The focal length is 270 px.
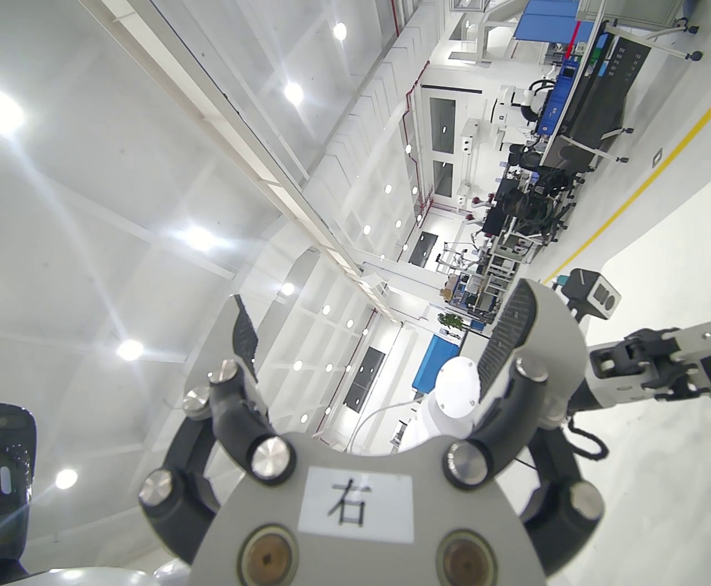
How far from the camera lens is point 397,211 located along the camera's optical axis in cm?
789.3

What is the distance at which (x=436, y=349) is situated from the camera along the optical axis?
2.170 metres

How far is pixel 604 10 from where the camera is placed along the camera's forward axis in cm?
168.7

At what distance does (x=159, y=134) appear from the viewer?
3.323 meters

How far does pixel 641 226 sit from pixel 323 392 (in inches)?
286.15

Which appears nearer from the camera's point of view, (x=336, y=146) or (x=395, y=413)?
(x=336, y=146)

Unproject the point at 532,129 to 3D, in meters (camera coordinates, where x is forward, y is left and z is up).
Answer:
(3.372, -2.271, 1.965)

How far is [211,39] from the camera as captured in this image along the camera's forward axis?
330.1cm

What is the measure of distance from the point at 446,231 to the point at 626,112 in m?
5.154

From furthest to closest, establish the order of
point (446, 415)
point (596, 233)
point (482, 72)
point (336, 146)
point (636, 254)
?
point (482, 72), point (336, 146), point (596, 233), point (636, 254), point (446, 415)

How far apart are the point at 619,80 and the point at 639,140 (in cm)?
59.1

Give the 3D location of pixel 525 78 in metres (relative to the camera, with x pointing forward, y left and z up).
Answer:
(5.852, -3.838, 4.640)

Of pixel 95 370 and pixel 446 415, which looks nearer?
pixel 446 415

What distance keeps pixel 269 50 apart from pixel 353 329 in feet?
21.289

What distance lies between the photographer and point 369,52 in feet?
18.289

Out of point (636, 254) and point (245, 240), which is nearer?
point (636, 254)

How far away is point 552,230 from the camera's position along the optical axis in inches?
161.06

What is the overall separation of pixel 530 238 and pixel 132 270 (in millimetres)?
6338

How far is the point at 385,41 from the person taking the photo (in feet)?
19.180

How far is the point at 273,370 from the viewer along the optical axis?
5572 mm

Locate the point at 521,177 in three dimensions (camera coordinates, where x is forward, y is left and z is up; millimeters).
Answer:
(4643, -2878, 1806)

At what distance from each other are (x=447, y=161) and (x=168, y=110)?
6899 millimetres

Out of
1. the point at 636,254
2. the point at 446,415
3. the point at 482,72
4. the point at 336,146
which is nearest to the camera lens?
the point at 446,415
